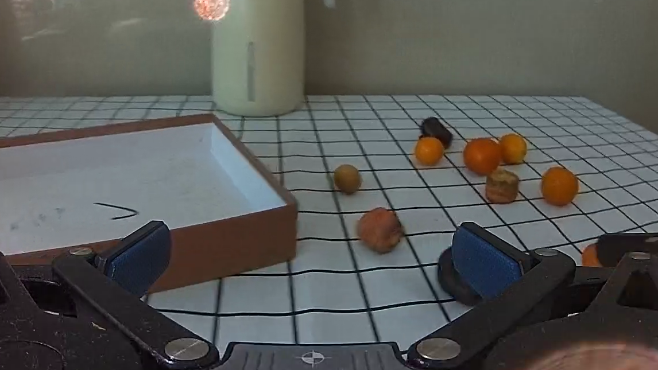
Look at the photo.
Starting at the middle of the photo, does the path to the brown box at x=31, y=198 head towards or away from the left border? towards
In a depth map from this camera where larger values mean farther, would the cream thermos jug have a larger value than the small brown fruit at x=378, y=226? yes
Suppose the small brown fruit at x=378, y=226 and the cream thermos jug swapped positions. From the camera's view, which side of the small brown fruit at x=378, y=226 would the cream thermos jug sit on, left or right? right
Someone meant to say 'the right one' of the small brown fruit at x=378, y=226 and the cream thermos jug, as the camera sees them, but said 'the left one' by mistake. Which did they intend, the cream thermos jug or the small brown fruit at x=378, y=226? the small brown fruit
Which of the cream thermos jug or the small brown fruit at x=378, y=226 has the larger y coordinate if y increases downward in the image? the small brown fruit
